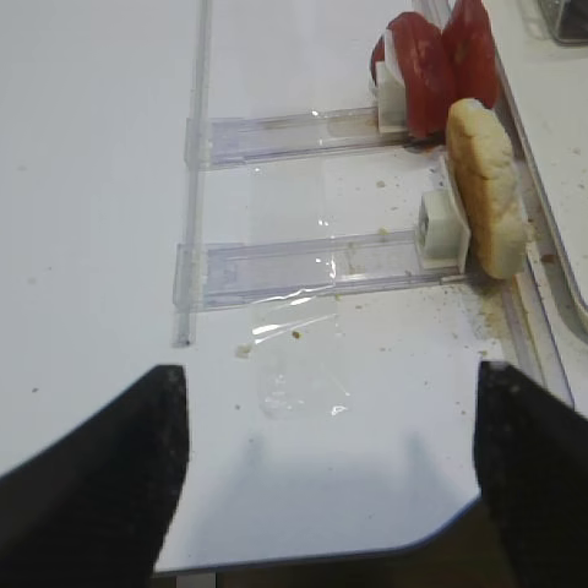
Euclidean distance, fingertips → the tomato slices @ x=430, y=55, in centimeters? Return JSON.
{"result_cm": 26.2}
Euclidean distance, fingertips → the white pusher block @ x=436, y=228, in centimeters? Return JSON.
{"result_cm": 18.3}
